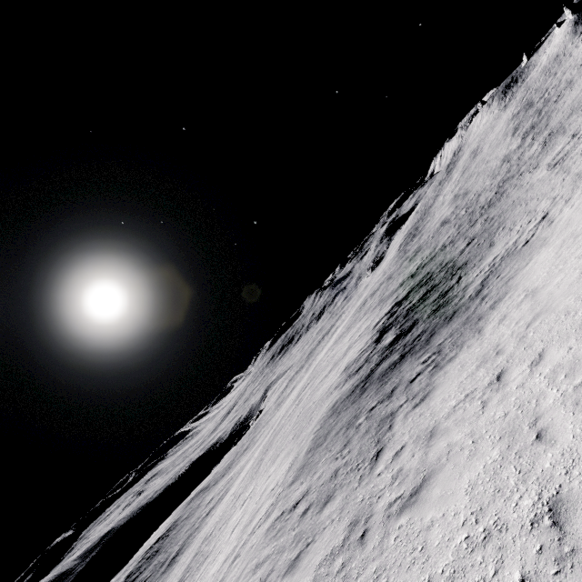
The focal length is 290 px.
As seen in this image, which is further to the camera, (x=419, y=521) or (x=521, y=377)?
(x=521, y=377)

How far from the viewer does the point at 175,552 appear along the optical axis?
4069 centimetres

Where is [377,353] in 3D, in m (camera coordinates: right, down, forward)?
(5.70, 4.09, 19.11)

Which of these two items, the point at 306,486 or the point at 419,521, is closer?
the point at 419,521

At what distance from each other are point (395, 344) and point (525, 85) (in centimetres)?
8858

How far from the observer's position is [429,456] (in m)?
6.70

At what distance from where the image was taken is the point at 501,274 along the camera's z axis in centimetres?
1436

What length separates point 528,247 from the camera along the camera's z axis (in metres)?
14.3

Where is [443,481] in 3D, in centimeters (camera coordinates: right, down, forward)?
(293, 366, 559)

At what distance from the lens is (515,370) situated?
6703mm

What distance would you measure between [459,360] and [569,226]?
7.56 m

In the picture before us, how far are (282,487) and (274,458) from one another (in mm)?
8624

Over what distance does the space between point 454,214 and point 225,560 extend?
5087 centimetres

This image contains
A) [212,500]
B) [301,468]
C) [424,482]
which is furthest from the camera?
[212,500]

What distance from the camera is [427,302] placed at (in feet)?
68.4

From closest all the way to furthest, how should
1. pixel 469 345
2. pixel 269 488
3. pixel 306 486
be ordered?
1. pixel 469 345
2. pixel 306 486
3. pixel 269 488

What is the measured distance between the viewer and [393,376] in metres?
13.9

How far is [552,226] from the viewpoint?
13.9 meters

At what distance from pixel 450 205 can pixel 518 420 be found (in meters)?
63.1

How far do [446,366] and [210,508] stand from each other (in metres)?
47.8

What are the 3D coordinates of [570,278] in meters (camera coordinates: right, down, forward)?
(7.62, -0.33, 7.93)

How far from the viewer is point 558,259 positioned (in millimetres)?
9812
